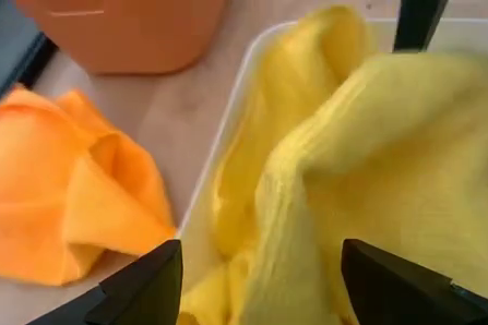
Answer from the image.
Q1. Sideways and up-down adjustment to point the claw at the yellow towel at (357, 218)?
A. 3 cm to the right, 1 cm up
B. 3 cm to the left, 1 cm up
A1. A

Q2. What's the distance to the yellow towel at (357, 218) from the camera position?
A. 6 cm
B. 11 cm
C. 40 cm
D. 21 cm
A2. B

